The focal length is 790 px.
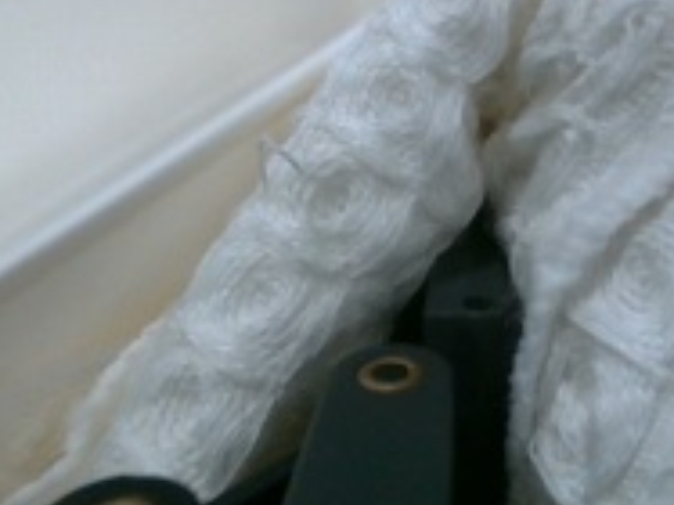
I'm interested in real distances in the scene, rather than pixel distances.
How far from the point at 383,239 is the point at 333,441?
2.4 cm

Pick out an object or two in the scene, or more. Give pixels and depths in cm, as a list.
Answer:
- bunched white textured cloth (607, 247): 7.1 cm

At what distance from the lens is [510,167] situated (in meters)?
0.083

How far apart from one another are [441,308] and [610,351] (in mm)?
18

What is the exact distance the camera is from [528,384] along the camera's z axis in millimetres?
75

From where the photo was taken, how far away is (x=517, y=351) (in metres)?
0.077

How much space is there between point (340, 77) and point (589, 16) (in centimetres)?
2.8

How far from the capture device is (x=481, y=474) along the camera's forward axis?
0.080 m

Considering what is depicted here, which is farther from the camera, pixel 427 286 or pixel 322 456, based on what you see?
pixel 427 286

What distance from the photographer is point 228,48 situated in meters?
0.300

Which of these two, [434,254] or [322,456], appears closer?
[322,456]

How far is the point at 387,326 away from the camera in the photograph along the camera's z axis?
0.089 metres

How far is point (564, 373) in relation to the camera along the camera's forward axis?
0.235ft

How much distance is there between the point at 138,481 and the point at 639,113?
55 millimetres

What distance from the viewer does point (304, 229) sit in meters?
0.084

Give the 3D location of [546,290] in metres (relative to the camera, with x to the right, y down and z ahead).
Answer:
(0.020, 0.004, 0.074)

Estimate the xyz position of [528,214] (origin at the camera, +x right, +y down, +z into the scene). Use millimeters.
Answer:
(20, -4, 79)
